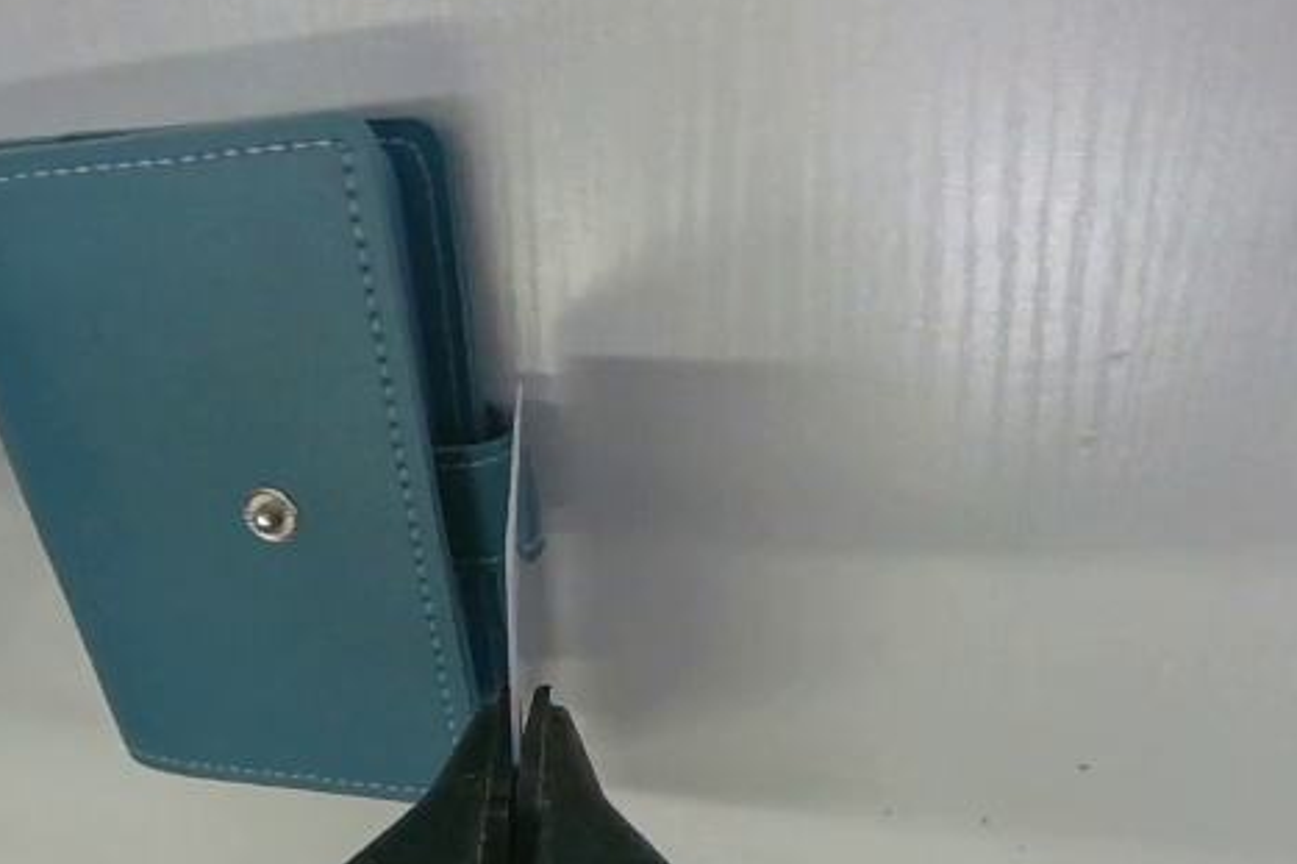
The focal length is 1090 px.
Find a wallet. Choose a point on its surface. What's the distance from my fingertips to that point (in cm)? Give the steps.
Where the fingertips would meet: pixel (526, 728), depth ≈ 14.9 cm
Wallet: pixel (215, 315), depth ≈ 14.2 cm
Ahead = object depth - fingertip depth = 14.2 - 14.9 = -0.7 cm
Right of the fingertips ≈ -4.0 cm
Down from the fingertips ≈ -5.5 cm
Distance = sqrt(ahead^2 + right^2 + down^2) = sqrt((-0.7)^2 + (-4.0)^2 + (-5.5)^2) = 6.8 cm
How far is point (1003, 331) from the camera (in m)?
0.149
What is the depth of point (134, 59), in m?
0.148
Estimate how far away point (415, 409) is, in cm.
14.1
